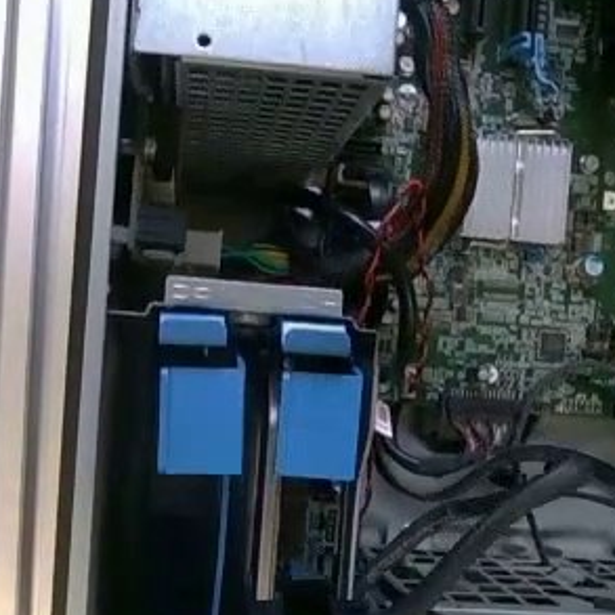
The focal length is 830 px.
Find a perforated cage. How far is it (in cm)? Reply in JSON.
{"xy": [257, 126], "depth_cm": 24.5}
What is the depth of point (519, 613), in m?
0.271
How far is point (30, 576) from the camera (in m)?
0.351
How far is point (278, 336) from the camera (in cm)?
20.6
